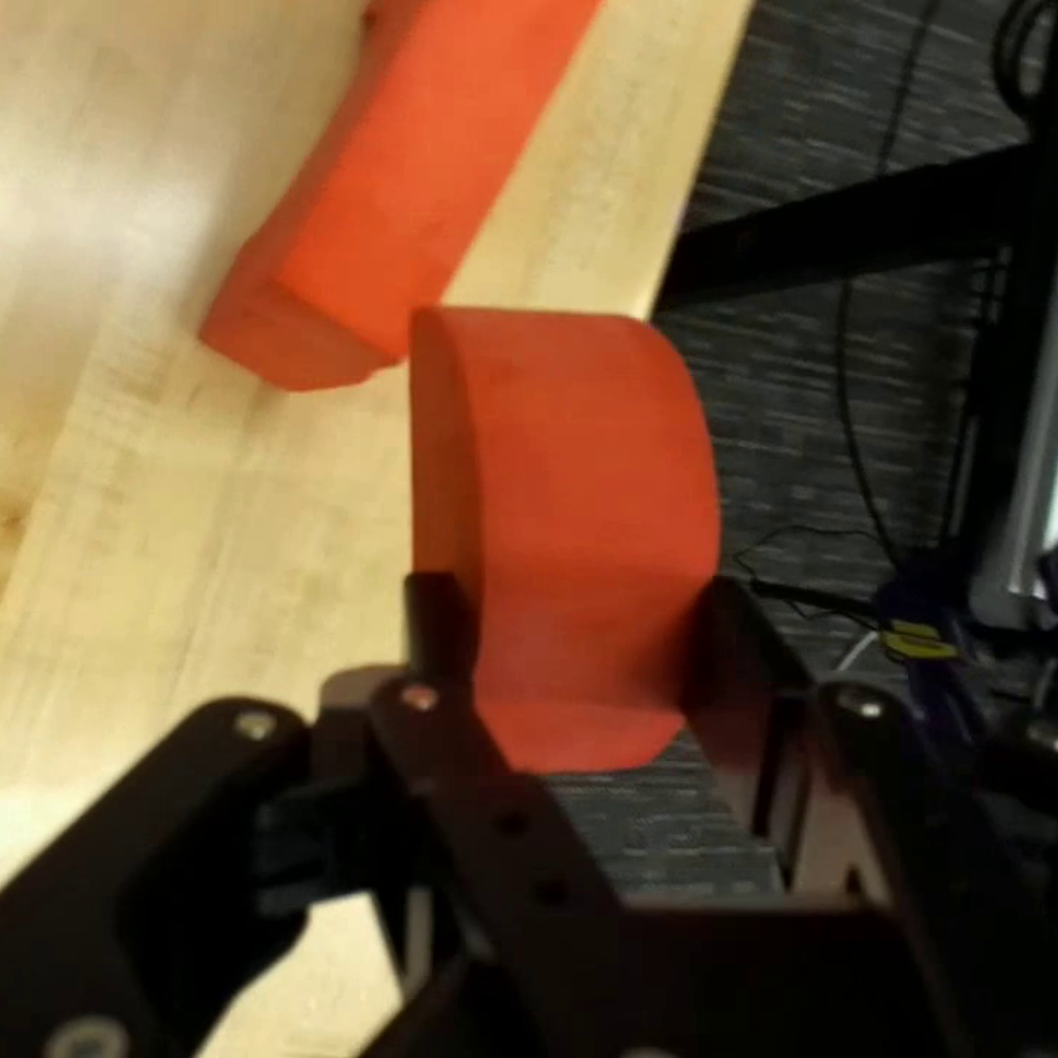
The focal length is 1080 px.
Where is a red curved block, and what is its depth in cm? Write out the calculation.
Pixel: (563, 468)
Edge pixels: (562, 315), (571, 771)
Span in the image = √((571 - 562)² + (771 - 315)²) = 456 px
Physical span ≈ 7.3 cm
Depth = focal length · physical span / span in the image = 1080 · 7.3 / 456 = 17.3 cm
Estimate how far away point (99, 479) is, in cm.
33.8
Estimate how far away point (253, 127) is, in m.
0.345
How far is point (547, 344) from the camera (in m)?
0.173
